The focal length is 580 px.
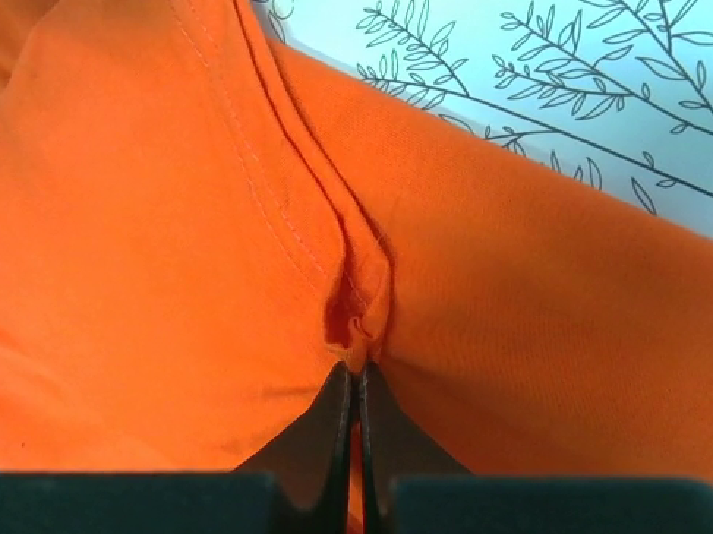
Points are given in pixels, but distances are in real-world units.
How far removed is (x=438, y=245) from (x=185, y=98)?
9.1cm

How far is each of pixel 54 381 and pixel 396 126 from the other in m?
0.174

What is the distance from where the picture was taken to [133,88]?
0.180 meters

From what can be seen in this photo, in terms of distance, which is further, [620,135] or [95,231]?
[95,231]

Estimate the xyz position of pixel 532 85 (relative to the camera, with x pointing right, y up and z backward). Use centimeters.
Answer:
(3.8, 3.9, -12.5)

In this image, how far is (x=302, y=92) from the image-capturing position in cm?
15.1

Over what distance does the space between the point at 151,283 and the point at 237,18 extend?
0.085 m

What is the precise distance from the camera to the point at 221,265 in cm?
17.1

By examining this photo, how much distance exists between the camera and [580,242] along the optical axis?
11.7 centimetres

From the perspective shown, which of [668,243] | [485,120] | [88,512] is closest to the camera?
[88,512]

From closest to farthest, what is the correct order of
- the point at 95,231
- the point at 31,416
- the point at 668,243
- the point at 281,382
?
the point at 668,243
the point at 281,382
the point at 95,231
the point at 31,416

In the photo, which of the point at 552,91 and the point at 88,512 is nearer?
the point at 88,512

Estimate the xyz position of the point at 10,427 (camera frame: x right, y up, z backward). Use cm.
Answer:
(-14.7, -6.9, -24.1)

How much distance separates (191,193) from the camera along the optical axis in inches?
6.88

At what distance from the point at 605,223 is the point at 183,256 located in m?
0.122

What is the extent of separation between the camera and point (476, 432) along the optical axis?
0.440ft

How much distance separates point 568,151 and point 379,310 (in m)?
0.056

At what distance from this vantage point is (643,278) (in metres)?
0.111

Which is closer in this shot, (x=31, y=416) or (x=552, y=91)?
(x=552, y=91)

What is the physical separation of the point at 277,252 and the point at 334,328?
0.026 m

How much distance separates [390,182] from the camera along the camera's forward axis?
0.454 feet

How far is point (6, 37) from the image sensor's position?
206 mm

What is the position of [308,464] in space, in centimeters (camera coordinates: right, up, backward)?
(-0.7, -2.8, -8.1)
